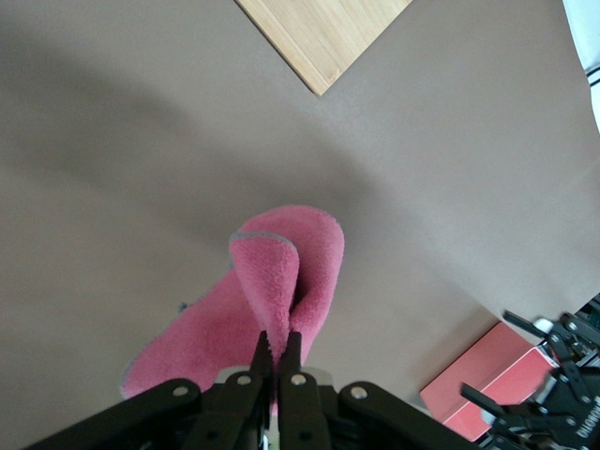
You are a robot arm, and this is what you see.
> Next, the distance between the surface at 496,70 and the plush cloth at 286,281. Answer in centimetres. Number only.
54.5
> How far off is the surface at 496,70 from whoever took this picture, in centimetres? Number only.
53.6
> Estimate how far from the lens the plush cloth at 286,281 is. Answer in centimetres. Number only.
15.7
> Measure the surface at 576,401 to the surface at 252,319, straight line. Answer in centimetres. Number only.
39.8
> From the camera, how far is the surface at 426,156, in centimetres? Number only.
56.9
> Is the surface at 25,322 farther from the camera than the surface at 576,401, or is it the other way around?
surface at 25,322
